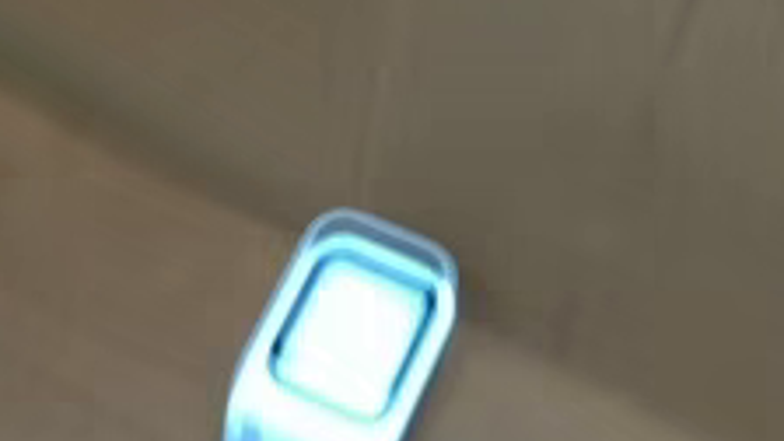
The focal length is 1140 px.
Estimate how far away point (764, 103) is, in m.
0.510
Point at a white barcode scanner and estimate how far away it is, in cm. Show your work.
Pixel: (355, 330)
Edge pixels: (256, 326), (423, 398)
Span in the image = sqrt((423 - 256)^2 + (398 - 326)^2) = 182 px
Physical span ≈ 9.6 cm
Depth = focal length * physical span / span in the image = 1140 * 9.6 / 182 = 60.1 cm
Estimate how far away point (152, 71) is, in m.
0.761
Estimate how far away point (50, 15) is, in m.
0.790
